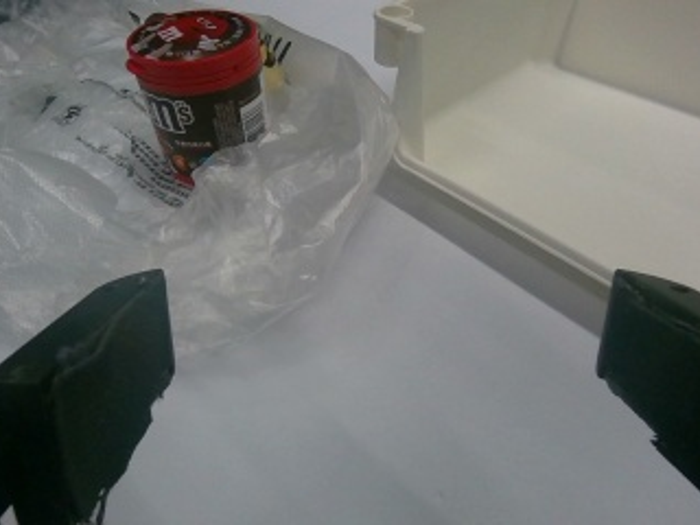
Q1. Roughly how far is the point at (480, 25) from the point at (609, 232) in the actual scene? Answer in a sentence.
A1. The Euclidean distance from the point at (480, 25) to the point at (609, 232) measures 5.9 in.

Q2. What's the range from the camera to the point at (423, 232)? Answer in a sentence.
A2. Along the camera's viewing axis, the point at (423, 232) is 9.5 in out.

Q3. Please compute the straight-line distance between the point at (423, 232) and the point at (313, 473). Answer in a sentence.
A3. The direct distance between the point at (423, 232) and the point at (313, 473) works out to 5.0 in.

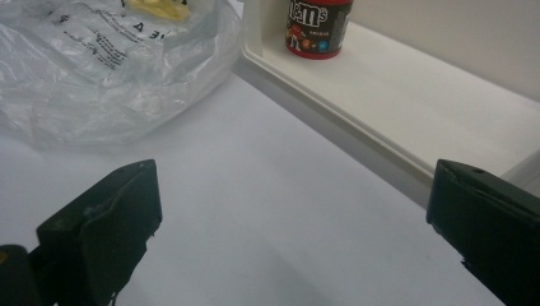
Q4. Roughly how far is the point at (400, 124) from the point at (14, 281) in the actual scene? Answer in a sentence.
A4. The Euclidean distance from the point at (400, 124) to the point at (14, 281) measures 10.0 in.

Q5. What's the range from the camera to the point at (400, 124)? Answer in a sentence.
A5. Along the camera's viewing axis, the point at (400, 124) is 9.5 in out.

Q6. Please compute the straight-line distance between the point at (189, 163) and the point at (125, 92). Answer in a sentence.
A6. The direct distance between the point at (189, 163) and the point at (125, 92) works out to 3.0 in.

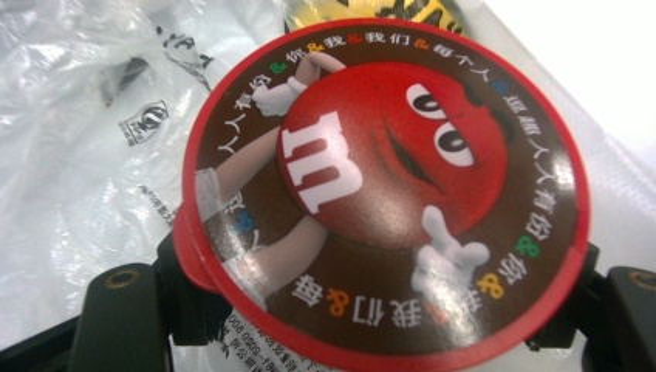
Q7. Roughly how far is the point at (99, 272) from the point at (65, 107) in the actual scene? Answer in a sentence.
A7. The Euclidean distance from the point at (99, 272) to the point at (65, 107) measures 2.8 in.

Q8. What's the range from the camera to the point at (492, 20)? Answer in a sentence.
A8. Along the camera's viewing axis, the point at (492, 20) is 5.1 in out.

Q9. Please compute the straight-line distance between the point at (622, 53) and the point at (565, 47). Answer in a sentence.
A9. The direct distance between the point at (622, 53) and the point at (565, 47) works out to 1.2 in.

